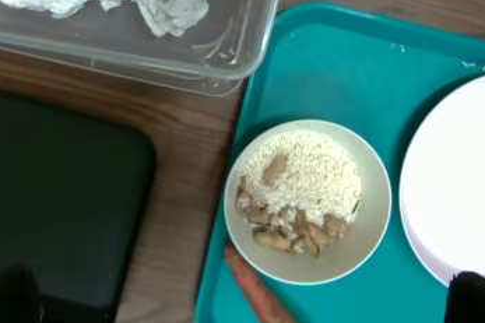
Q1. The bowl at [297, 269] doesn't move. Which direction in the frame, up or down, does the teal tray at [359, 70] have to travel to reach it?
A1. Down.

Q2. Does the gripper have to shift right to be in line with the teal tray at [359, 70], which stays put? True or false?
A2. True.

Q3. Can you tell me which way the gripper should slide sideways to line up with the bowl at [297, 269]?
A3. Right.

